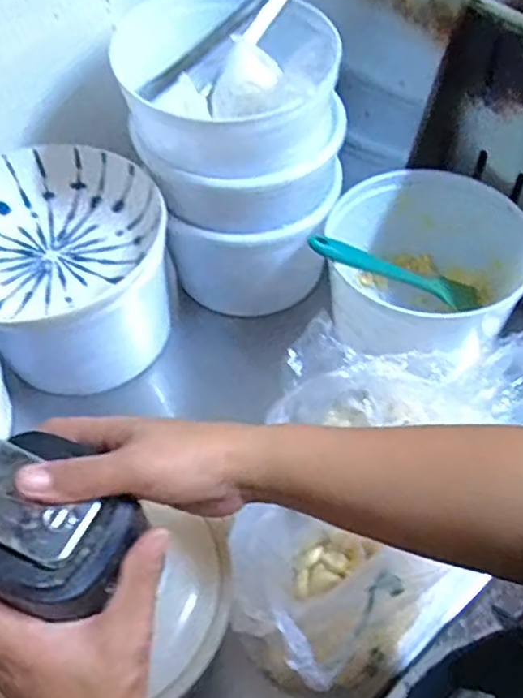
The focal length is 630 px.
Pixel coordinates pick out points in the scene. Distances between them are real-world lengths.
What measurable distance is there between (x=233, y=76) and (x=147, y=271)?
19.3cm

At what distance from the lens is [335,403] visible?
597mm

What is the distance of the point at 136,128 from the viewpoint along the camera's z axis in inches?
24.15

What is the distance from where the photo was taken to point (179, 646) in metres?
0.415

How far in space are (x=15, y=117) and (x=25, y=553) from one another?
1.544 ft

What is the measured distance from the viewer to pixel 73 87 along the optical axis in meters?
0.642

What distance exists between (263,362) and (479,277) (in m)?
0.275

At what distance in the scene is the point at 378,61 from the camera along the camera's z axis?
2.221 feet

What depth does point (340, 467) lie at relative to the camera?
0.351 m

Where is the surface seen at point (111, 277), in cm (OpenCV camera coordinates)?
(-13.5, -6.4, 59.7)

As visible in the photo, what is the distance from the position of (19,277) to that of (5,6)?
0.240m

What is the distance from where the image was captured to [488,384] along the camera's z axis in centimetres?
56.6

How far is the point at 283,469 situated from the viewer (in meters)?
0.352

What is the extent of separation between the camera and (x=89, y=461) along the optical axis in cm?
34.1

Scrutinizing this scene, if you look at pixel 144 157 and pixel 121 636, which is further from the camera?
pixel 144 157

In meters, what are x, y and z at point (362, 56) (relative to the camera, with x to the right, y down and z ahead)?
(0.110, -0.313, 0.689)

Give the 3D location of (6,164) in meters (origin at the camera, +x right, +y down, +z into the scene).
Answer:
(-0.247, -0.179, 0.655)

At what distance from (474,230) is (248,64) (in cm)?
30.2

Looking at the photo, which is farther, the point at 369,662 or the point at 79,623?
the point at 369,662

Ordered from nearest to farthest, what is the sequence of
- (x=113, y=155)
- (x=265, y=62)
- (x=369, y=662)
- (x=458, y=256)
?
(x=369, y=662) < (x=265, y=62) < (x=113, y=155) < (x=458, y=256)

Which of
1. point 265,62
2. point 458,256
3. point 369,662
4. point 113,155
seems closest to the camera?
point 369,662

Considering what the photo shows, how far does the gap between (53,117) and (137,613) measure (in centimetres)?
49.9

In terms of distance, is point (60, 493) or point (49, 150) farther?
point (49, 150)
